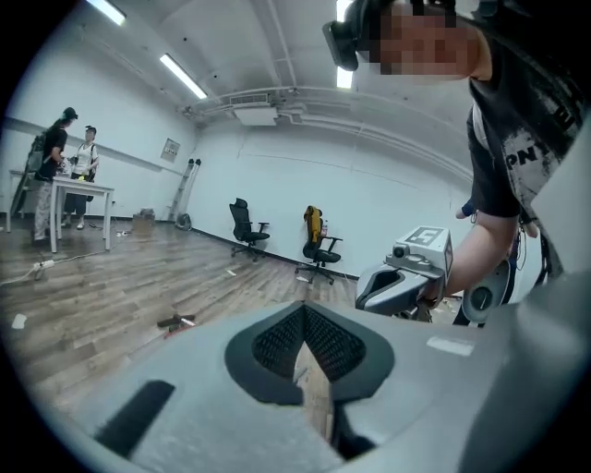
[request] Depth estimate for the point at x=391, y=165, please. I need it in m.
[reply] In camera coordinates, the point at x=391, y=165 has a depth of 2.48 meters.
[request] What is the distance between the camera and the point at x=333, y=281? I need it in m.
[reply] In camera coordinates, the point at x=333, y=281 has a depth of 2.24 meters.
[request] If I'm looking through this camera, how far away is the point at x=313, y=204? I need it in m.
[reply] From the lens, the point at x=313, y=204 is about 2.73 meters away.
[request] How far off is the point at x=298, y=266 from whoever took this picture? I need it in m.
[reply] The point at x=298, y=266 is at a depth of 2.66 meters.
